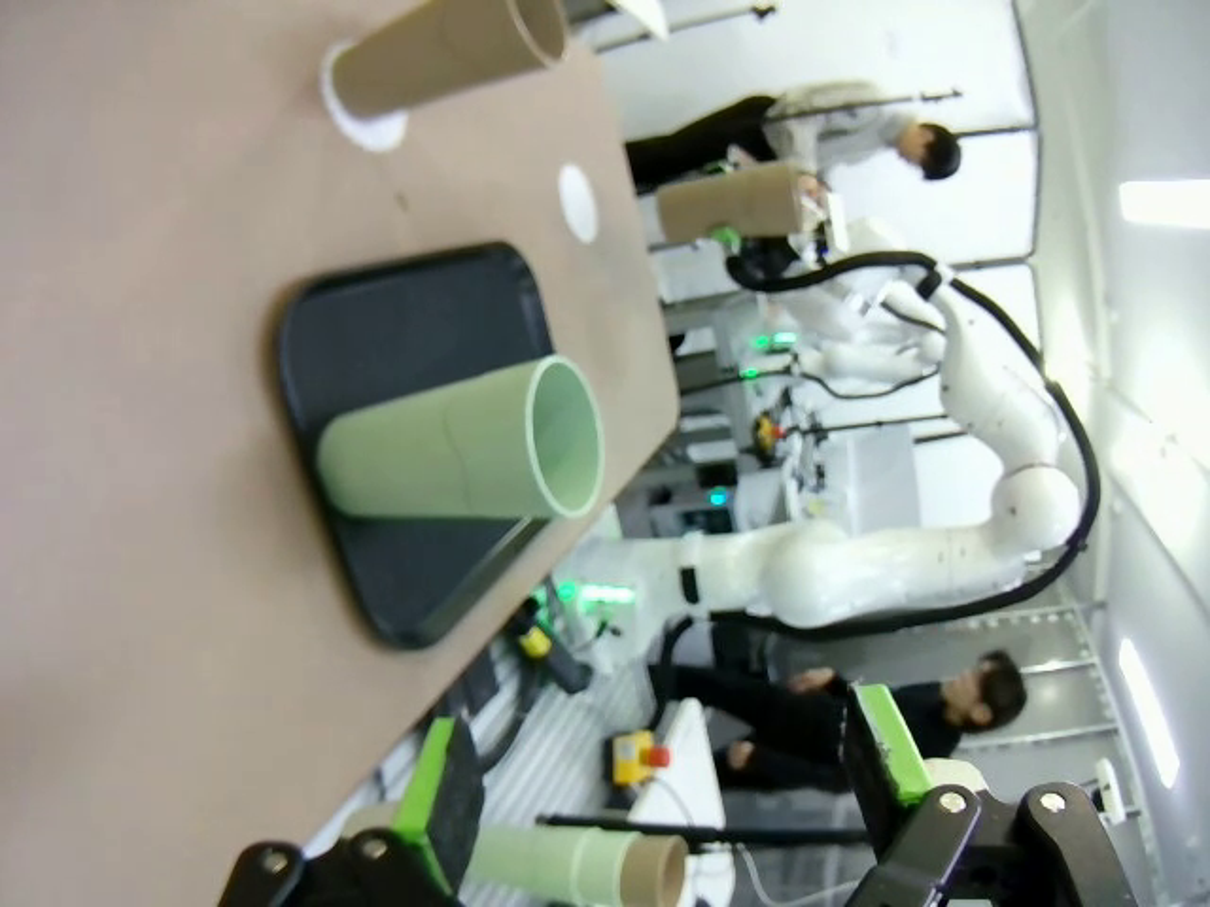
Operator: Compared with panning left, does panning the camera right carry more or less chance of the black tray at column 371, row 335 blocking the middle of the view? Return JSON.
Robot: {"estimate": "less"}
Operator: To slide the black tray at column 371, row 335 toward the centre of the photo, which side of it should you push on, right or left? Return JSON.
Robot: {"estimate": "left"}
